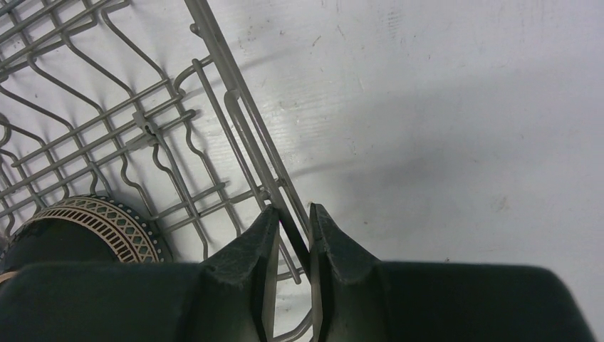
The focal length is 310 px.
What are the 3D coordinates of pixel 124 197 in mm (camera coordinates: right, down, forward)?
(-139, 21, 243)

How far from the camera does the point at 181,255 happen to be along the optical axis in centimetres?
24.4

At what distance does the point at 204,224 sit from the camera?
0.781 feet

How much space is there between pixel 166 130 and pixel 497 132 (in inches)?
9.23

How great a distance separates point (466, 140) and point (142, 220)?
0.782 feet

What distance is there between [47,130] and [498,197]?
1.128ft

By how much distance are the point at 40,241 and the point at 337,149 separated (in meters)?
0.199

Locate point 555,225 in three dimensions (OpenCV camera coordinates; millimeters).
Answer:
(175, 38, 209)

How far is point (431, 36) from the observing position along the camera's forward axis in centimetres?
20.2

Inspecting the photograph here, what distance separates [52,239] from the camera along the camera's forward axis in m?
0.191

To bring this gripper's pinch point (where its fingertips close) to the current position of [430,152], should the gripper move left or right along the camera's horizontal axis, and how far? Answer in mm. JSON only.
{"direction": "right", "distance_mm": 93}

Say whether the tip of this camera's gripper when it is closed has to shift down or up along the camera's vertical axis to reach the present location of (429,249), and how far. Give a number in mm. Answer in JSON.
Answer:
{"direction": "down", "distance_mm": 38}

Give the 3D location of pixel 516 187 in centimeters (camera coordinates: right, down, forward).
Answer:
(14.8, 1.2, 20.9)

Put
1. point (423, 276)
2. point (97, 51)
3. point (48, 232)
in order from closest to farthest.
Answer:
point (423, 276) < point (48, 232) < point (97, 51)

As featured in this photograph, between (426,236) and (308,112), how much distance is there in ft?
0.402

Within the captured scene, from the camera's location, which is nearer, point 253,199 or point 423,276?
point 423,276

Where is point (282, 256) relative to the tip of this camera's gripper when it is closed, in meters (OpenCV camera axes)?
(-0.010, 0.046, 0.084)

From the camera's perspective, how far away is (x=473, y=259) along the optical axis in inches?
8.60

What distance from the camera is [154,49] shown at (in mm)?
224

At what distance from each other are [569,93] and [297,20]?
184 mm

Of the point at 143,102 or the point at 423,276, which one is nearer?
the point at 423,276

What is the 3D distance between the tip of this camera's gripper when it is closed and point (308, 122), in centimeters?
8.8

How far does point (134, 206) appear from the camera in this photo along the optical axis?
0.796 feet

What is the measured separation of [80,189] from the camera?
24.6cm

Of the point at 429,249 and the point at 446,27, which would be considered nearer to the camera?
the point at 446,27

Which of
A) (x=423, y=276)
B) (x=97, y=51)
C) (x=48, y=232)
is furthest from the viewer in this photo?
(x=97, y=51)

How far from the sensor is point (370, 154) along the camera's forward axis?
21.7 centimetres
